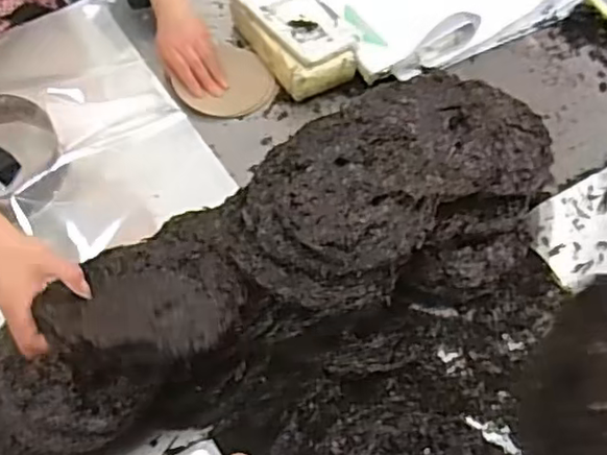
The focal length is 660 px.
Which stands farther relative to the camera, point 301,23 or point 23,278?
point 301,23

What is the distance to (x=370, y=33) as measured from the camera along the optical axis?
0.95 meters

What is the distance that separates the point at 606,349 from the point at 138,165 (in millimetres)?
692

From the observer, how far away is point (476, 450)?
616 mm

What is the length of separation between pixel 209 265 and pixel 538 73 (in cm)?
60.5

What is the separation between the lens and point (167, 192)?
0.86 meters

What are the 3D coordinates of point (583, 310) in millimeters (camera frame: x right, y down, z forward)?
(210, 64, 491)

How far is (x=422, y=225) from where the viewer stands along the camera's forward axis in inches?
26.27

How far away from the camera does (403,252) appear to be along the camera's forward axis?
2.162 ft

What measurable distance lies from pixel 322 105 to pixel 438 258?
31.8cm

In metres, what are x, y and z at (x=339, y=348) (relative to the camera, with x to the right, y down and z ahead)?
(0.040, 0.137, 0.729)

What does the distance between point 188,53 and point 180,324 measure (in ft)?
1.62

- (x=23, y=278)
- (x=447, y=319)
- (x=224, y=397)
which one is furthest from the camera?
(x=447, y=319)

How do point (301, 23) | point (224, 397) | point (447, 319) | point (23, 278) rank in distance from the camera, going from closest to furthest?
point (23, 278) < point (224, 397) < point (447, 319) < point (301, 23)

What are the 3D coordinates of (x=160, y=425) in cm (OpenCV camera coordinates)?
(-15.3, 21.2, 68.0)

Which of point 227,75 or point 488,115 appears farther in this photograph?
point 227,75

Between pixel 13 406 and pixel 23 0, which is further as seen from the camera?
pixel 23 0

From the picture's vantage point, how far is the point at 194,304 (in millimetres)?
635

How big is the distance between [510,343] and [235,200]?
0.35 meters

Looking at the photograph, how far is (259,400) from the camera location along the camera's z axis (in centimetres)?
69.3

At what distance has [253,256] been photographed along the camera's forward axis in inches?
27.16

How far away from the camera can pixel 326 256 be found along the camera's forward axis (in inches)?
25.96

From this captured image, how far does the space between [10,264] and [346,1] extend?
0.65 m
